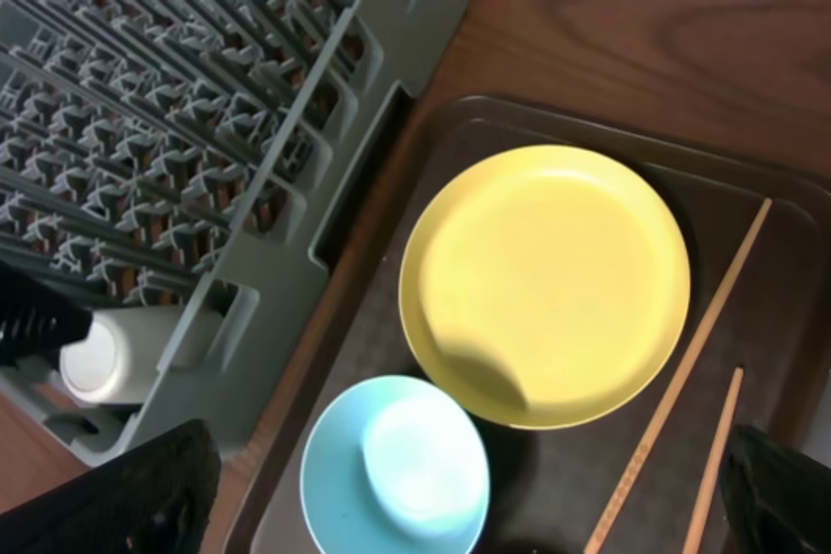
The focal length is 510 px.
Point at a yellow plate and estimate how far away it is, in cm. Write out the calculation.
Location: (546, 283)
Opposite edges: (444, 186), (644, 387)
Apparent size = √((644 − 444)² + (387 − 186)²) = 284 px
Physical size ≈ 18.6 cm
Distance from the camera = focal length × physical size ÷ apparent size = 510 × 18.6 ÷ 284 = 33.4 cm
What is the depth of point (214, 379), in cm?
33.3
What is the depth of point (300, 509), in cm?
35.5
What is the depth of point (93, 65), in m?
0.507
